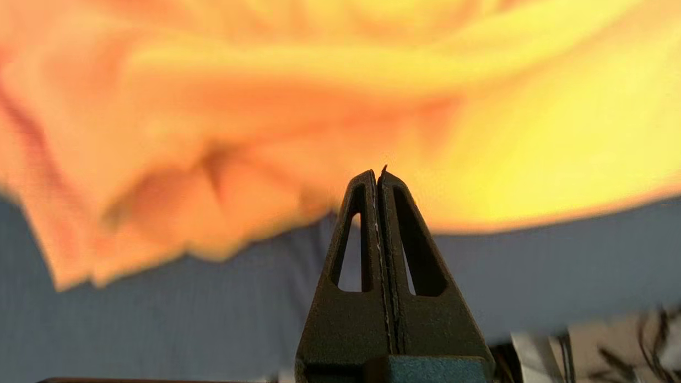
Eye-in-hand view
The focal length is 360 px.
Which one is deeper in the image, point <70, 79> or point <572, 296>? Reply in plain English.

Point <572, 296>, I'd say.

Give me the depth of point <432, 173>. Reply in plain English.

It's about 0.159 m away.

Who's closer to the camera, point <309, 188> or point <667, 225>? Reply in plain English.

The nearer one is point <309, 188>.

